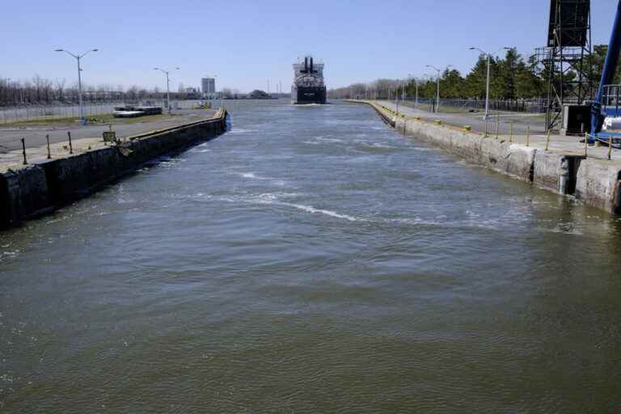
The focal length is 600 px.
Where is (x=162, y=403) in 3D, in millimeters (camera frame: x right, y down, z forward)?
(-1961, 2617, 7984)

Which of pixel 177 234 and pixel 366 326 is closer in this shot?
pixel 366 326

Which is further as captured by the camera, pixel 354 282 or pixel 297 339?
pixel 354 282

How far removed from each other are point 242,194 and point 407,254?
32.6 ft

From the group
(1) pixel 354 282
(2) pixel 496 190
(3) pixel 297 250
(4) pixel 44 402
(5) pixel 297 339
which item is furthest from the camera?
(2) pixel 496 190

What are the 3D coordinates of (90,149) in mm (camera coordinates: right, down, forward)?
(-10108, -2652, 27562)

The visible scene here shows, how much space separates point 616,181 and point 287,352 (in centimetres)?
1440

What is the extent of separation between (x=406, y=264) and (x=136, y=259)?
640 centimetres

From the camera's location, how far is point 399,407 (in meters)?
7.88

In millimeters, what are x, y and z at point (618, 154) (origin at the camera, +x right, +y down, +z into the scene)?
(12346, -2093, 24109)

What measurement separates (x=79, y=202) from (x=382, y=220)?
11.6 meters

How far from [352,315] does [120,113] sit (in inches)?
2695

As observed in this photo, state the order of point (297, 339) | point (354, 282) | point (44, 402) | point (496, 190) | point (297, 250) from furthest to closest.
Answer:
point (496, 190) > point (297, 250) > point (354, 282) > point (297, 339) > point (44, 402)

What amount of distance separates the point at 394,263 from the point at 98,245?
7.77 m

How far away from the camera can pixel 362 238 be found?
1609 cm

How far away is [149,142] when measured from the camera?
37.4 metres

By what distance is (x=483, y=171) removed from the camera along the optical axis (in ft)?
102

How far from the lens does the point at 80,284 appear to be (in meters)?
12.7

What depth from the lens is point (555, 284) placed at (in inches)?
501

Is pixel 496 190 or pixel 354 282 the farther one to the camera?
pixel 496 190

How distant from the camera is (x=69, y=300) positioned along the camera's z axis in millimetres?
11727

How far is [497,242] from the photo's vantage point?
52.8 ft

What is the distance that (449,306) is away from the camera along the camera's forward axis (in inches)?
445
